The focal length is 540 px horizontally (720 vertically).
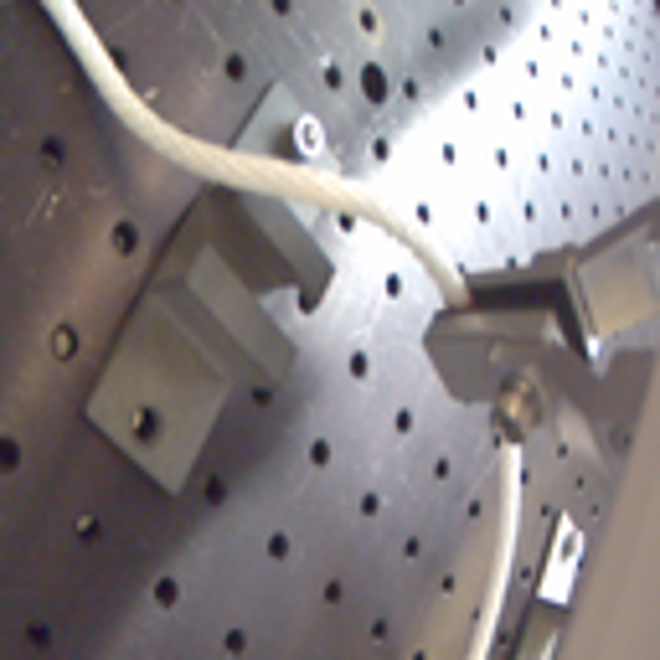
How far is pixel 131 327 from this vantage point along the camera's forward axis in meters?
0.119

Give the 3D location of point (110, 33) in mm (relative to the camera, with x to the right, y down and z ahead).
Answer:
(-55, -55, 118)

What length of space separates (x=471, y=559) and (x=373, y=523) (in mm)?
54

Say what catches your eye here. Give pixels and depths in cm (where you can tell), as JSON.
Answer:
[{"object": "grey fixture block", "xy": [219, 311], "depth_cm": 10.7}, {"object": "cable", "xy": [234, 162]}]

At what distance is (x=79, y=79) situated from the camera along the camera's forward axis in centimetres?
11.4

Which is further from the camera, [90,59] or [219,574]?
[219,574]

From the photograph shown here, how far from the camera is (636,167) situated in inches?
11.92

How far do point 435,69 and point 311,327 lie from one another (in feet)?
0.291

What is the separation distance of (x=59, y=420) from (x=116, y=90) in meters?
0.057

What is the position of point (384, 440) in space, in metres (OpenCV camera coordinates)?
(0.015, 0.025, 0.170)

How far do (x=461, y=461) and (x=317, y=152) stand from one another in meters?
0.100

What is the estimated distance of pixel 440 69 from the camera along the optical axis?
188mm

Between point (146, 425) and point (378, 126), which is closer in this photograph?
point (146, 425)

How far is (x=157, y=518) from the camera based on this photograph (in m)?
0.126

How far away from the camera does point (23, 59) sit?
0.105 meters

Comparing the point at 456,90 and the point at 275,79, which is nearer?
the point at 275,79

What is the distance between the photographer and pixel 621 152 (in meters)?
0.287

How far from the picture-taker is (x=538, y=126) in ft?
0.748
